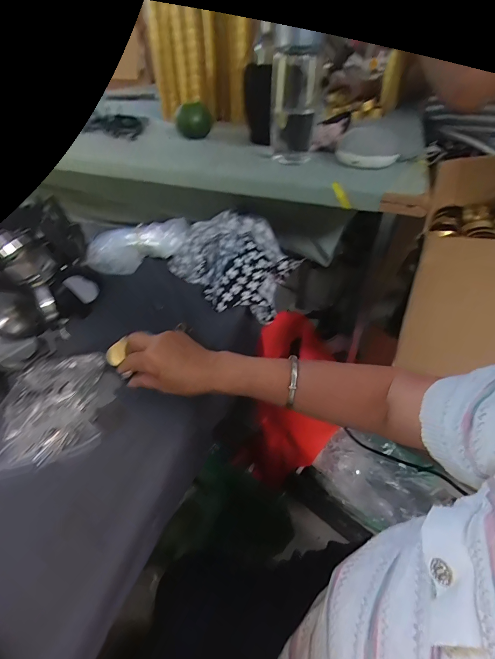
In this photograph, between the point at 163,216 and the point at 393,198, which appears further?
the point at 163,216

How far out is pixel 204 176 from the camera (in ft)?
1.884

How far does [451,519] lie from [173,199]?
609mm

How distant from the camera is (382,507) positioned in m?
0.688

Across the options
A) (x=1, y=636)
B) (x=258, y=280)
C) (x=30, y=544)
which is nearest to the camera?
(x=1, y=636)

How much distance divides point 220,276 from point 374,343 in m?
0.633

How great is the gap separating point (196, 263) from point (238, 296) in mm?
120

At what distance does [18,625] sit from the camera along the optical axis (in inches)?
10.50

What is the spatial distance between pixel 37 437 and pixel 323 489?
1.838 ft

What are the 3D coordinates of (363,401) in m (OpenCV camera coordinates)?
(0.129, 0.080, 0.377)

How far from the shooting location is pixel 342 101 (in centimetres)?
100.1

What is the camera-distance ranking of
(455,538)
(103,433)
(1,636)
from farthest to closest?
(103,433) → (1,636) → (455,538)

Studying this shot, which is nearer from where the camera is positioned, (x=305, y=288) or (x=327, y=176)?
(x=327, y=176)

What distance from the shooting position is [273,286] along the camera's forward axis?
63.2 centimetres

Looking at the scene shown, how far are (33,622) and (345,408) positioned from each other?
0.336m

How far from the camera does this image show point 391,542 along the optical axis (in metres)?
0.261

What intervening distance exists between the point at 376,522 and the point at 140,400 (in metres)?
0.529

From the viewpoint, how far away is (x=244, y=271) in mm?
533

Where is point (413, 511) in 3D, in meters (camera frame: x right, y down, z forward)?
(0.330, 0.362, 0.676)

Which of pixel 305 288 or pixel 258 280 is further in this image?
pixel 305 288

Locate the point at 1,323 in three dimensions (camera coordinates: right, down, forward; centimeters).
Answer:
(-30.2, -0.7, 41.7)

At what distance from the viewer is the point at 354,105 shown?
0.970m

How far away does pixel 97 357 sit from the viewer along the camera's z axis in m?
0.473
